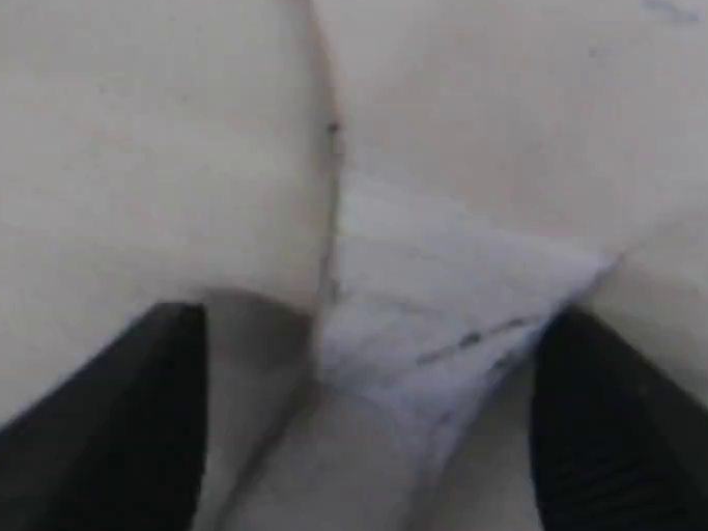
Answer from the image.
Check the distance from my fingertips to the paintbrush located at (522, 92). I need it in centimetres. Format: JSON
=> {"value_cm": 4.1}
